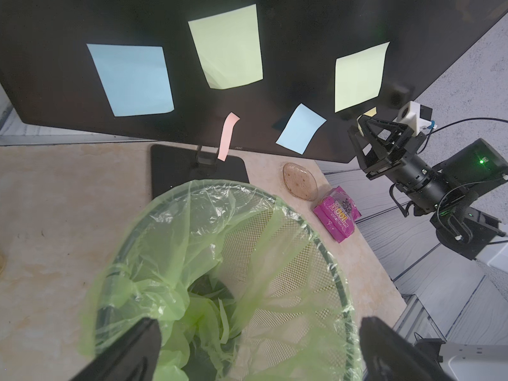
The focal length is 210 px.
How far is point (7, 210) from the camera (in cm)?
33.9
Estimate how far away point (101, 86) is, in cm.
25.5
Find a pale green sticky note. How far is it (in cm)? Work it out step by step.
Position in the image: (225, 33)
Opposite edges: (199, 57), (259, 42)
Size in the image = √((259 - 199)² + (57 - 42)²) = 62 px
Physical size ≈ 7.3 cm
Distance from the camera = focal length · physical size / size in the image = 210 · 7.3 / 62 = 24.7 cm
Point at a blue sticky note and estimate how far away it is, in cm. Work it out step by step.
Position in the image: (132, 70)
Opposite edges: (101, 82), (167, 71)
Size in the image = √((167 - 101)² + (82 - 71)²) = 67 px
Physical size ≈ 7.7 cm
Distance from the camera = focal length · physical size / size in the image = 210 · 7.7 / 67 = 24.1 cm
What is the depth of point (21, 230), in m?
0.34
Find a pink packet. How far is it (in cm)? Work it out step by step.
Position in the image: (335, 210)
Opposite edges: (324, 196), (353, 231)
Size in the image = √((353 - 324)² + (231 - 196)²) = 45 px
Physical size ≈ 13.4 cm
Distance from the camera = focal length · physical size / size in the image = 210 · 13.4 / 45 = 62.5 cm
